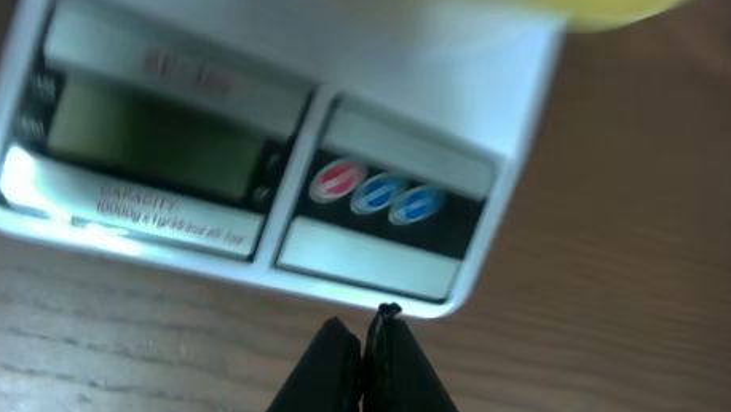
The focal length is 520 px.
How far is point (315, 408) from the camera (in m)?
0.062
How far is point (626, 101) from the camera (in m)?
0.234
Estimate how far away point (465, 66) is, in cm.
16.7
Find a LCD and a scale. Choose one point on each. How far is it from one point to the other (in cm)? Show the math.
LCD: pixel (126, 133), depth ≈ 13.2 cm
Scale: pixel (257, 130), depth ≈ 14.4 cm
Offset in the image plane ≈ 3.1 cm
Depth offset = 14.4 - 13.2 = 1.2 cm
Straight-line distance = sqrt(offset in the image plane^2 + depth offset^2) = sqrt(3.1^2 + 1.2^2) = 3.3 cm
